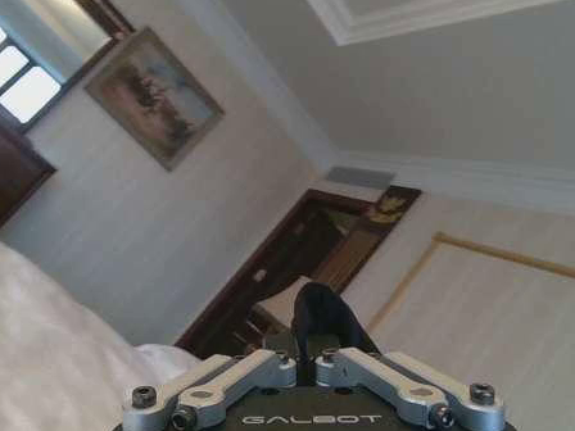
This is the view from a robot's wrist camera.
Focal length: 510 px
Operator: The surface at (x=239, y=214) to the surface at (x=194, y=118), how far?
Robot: Approx. 0.81 m
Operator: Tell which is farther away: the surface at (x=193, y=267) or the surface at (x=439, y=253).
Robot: The surface at (x=193, y=267)
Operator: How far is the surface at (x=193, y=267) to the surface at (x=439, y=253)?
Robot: Approx. 1.86 m
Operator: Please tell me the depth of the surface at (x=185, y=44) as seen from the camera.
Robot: Approx. 3.52 m
